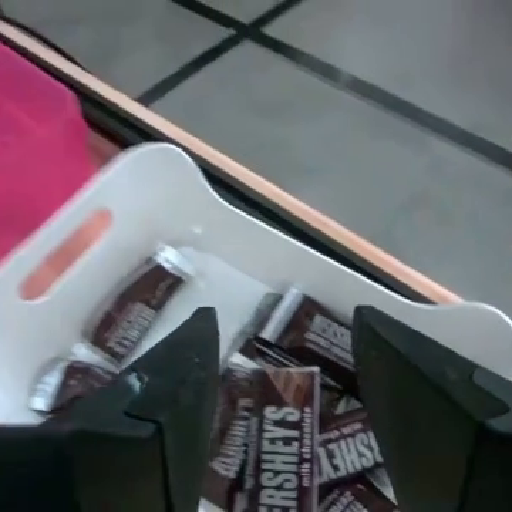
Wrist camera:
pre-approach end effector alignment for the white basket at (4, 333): Left 12.0cm and down 4.9cm
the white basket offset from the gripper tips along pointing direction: 8.1cm
